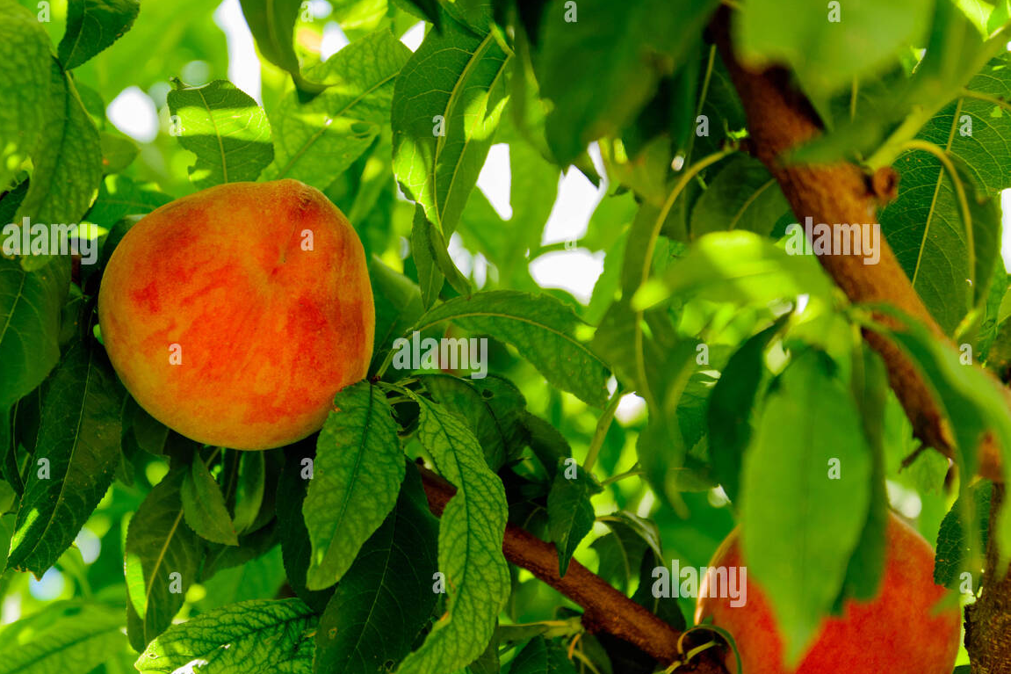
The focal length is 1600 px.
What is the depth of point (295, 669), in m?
0.45
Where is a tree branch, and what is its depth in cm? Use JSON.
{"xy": [619, 617], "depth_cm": 48.3}
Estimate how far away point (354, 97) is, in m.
0.50
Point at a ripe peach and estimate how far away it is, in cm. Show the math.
Pixel: (241, 313)
Edge pixels: (115, 367), (364, 257)
Span in pixels = √((364 − 115)² + (367 − 257)²) = 272 px
Real span ≈ 7.3 cm
Depth = focal length × real span / span in pixels = 1600 × 7.3 / 272 = 42.9 cm
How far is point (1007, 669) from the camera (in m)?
0.40
